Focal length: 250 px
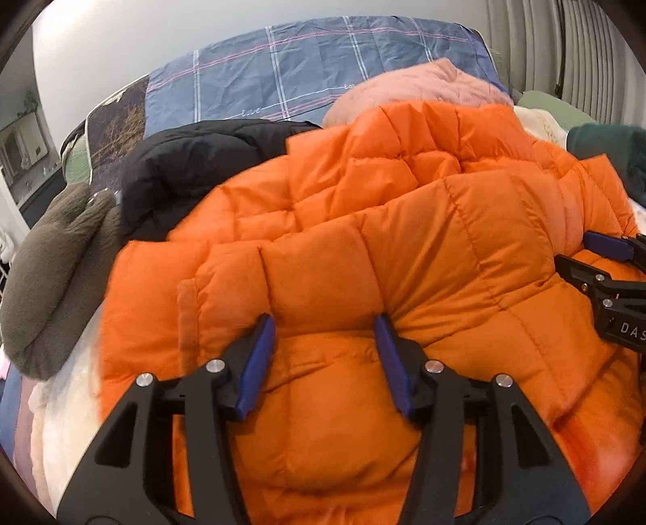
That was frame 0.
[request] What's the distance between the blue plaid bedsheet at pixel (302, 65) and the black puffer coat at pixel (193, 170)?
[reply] That's roughly 31.5 inches.
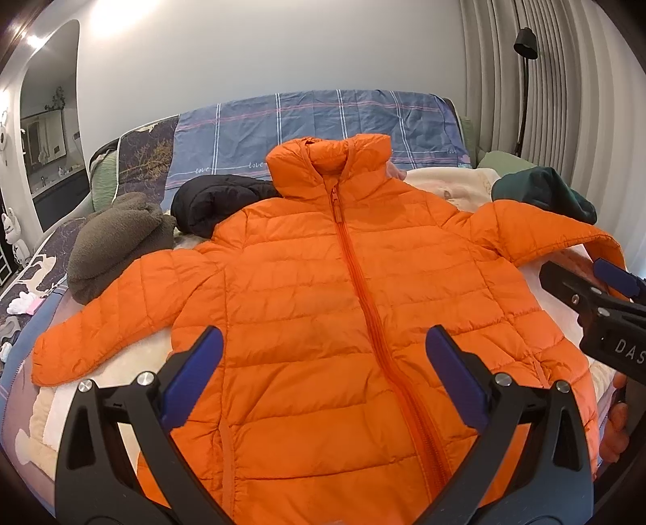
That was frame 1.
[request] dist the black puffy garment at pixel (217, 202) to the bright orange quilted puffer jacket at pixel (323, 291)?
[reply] 10.3 inches or so.
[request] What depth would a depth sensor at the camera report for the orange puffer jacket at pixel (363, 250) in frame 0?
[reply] About 4.5 inches from the camera.
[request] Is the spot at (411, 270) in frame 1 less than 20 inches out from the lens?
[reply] Yes
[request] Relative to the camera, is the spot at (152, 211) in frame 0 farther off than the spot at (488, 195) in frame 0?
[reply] Yes
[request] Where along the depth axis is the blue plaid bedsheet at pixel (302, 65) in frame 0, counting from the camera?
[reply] Maybe 26.9 inches.
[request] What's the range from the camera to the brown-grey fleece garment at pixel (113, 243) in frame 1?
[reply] Estimated at 12.3 inches.
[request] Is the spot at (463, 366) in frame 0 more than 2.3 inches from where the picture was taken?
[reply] Yes
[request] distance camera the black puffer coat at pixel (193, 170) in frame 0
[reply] 6.8 inches, roughly.
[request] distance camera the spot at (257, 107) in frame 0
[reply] 27.7 inches or so.
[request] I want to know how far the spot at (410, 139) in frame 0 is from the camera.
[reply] About 5.9 inches from the camera.
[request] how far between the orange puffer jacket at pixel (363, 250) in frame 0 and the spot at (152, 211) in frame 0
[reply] Just about 6.9 inches.
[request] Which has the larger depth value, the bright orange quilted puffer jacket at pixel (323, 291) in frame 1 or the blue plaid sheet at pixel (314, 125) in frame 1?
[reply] The blue plaid sheet lies farther out.
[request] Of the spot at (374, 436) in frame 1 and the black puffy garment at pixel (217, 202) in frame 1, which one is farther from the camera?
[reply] The black puffy garment at pixel (217, 202) in frame 1 lies farther out.
